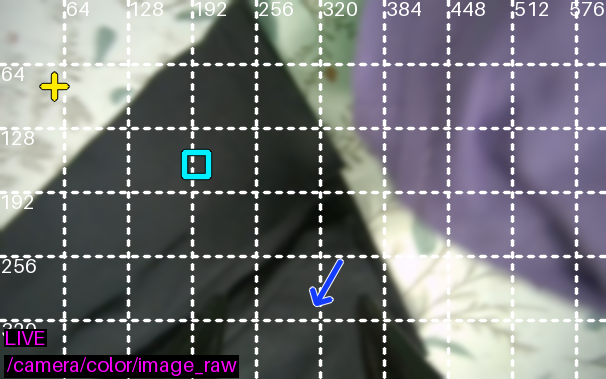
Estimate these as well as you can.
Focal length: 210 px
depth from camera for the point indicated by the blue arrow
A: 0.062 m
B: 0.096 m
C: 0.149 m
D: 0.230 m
C: 0.149 m
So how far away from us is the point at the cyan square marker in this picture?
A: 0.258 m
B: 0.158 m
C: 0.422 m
B: 0.158 m
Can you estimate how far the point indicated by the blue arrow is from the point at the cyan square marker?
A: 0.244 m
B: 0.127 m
B: 0.127 m
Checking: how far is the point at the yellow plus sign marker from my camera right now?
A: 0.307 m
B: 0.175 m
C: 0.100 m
B: 0.175 m
